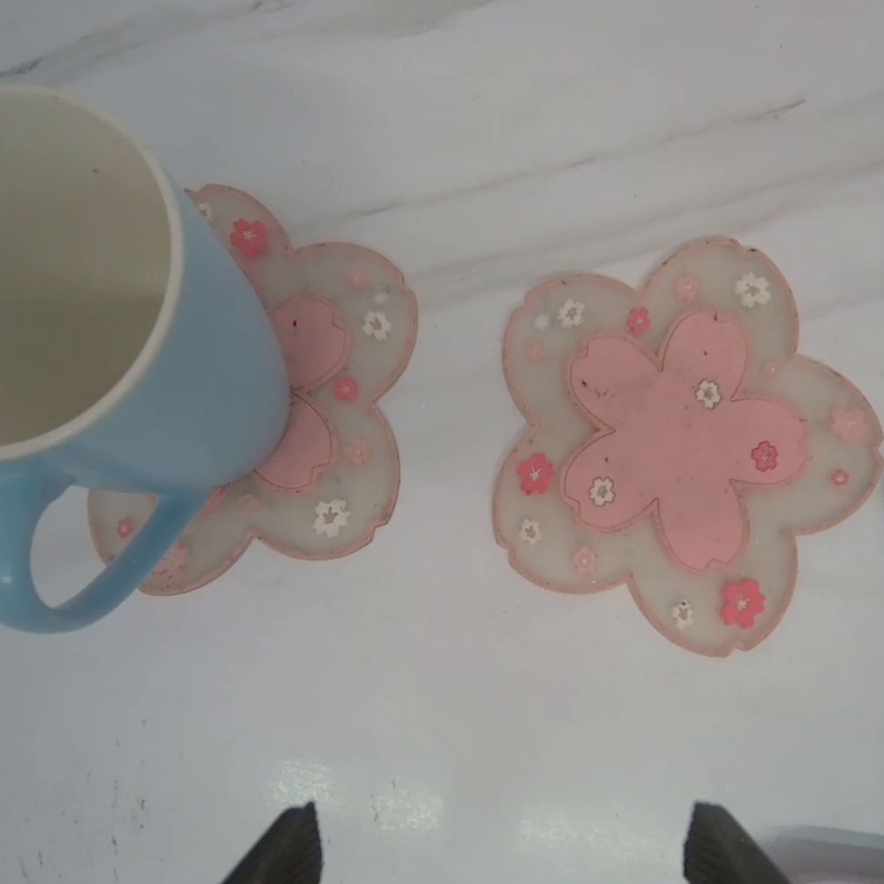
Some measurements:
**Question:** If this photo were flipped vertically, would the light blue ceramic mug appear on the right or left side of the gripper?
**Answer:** Left

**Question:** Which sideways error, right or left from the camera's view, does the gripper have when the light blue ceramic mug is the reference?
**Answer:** Right

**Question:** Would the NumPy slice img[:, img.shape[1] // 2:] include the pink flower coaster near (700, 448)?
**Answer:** Yes

